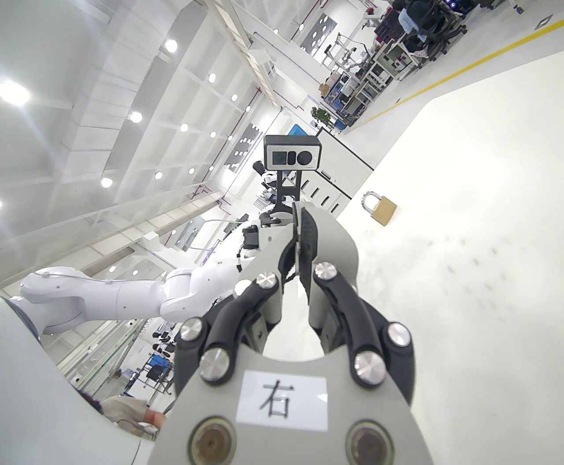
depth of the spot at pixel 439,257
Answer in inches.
It's roughly 9.5 inches from the lens.

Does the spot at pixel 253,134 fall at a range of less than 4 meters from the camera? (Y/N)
N

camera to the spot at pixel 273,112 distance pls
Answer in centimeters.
Around 671.3 centimeters.

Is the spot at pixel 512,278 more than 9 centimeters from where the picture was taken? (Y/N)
Y

